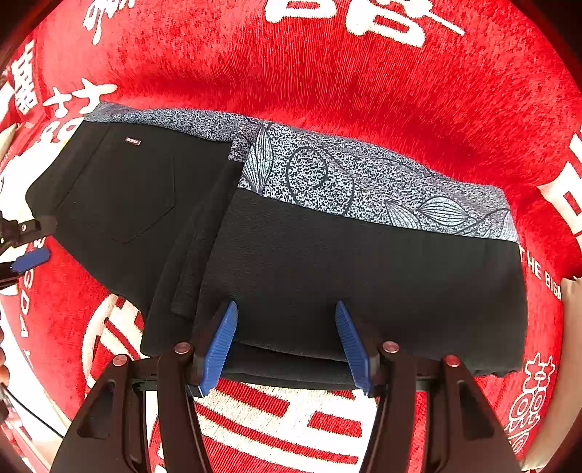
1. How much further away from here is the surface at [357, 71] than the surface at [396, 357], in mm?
In this image, the surface at [357, 71] is behind the surface at [396, 357] by roughly 94 mm.
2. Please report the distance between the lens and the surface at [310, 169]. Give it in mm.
The surface at [310, 169] lies at roughly 145 mm from the camera.
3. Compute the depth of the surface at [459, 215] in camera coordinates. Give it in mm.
The depth of the surface at [459, 215] is 140 mm.
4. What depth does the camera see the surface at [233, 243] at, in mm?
The distance from the camera to the surface at [233, 243] is 130 mm.
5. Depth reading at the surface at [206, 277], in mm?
In this image, the depth of the surface at [206, 277] is roughly 122 mm.
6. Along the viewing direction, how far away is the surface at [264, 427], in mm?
The surface at [264, 427] has a depth from the camera of 123 mm.
